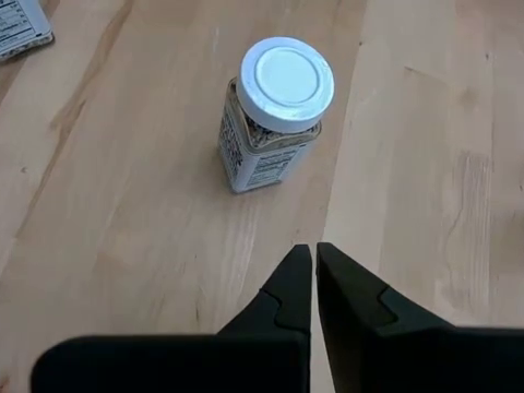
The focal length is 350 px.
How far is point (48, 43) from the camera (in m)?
0.250
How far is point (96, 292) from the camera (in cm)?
21.3
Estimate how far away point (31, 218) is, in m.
0.216
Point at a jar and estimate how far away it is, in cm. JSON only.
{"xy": [280, 93], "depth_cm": 15.7}
